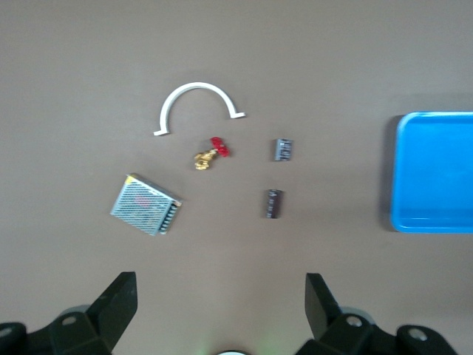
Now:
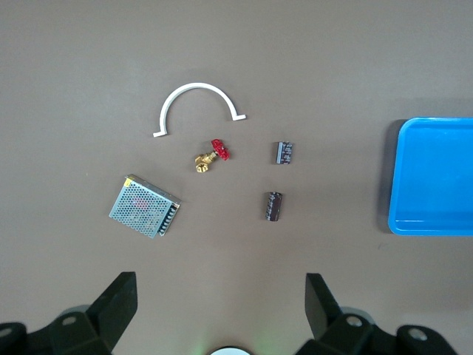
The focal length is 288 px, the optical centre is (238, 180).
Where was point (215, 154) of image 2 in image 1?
[215, 151]
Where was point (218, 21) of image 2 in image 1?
[216, 23]
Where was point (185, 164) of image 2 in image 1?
[185, 162]
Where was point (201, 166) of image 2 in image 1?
[200, 163]
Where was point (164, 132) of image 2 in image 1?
[165, 131]
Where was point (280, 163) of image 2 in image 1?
[279, 159]
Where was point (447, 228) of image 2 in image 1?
[453, 225]
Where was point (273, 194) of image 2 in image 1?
[273, 191]
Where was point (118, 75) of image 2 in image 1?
[121, 77]
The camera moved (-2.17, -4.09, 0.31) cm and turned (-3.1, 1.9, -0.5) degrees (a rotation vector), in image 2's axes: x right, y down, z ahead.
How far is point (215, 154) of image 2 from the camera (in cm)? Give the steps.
In image 1: (215, 151)
Lens distortion: small
With the camera's turn undone = (215, 151) rotated by (3.1, -1.9, 0.5) degrees = (205, 135)
Parallax in y = 135 - 154 = -19 px
Pixels from centre = 135 - 180 = -45 px
Depth = (focal length * move down - pixels from centre * move ahead) / parallax = (288 * (-4.09) - (-45) * 0.31) / (-19) = (-1177.92 - (-13.95)) / (-19) = -1163.97 / (-19) = 61.3 cm
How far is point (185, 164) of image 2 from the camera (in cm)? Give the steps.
In image 1: (185, 162)
Lens distortion: small
With the camera's turn undone = (185, 162) rotated by (3.1, -1.9, 0.5) degrees = (175, 146)
Parallax in y = 146 - 164 = -18 px
Pixels from centre = 146 - 180 = -34 px
Depth = (focal length * move down - pixels from centre * move ahead) / parallax = (288 * (-4.09) - (-34) * 0.31) / (-18) = (-1177.92 - (-10.54)) / (-18) = -1167.38 / (-18) = 64.9 cm
